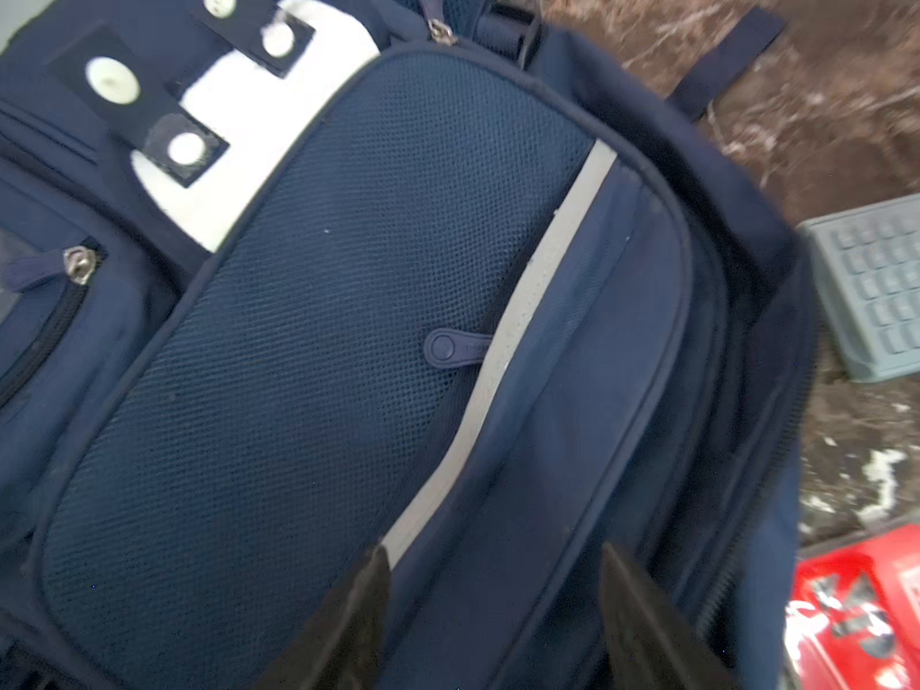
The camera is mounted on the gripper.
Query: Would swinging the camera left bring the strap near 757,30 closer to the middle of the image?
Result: no
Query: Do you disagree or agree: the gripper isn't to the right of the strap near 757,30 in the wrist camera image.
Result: agree
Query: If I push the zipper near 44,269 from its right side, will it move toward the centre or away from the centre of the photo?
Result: away from the centre
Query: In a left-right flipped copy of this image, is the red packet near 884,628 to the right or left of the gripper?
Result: left
